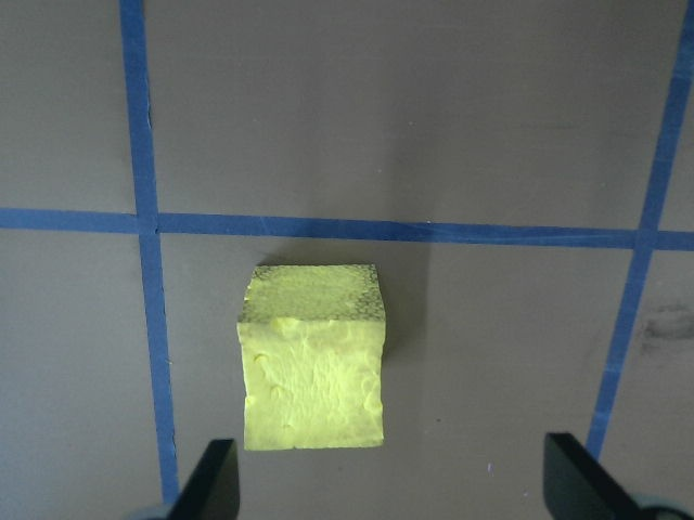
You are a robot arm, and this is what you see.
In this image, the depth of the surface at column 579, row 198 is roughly 242 mm.
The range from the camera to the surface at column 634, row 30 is 219 mm.
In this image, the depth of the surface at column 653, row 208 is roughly 245 mm.
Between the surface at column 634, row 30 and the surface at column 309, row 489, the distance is 290 mm.
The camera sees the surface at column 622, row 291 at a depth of 259 mm.
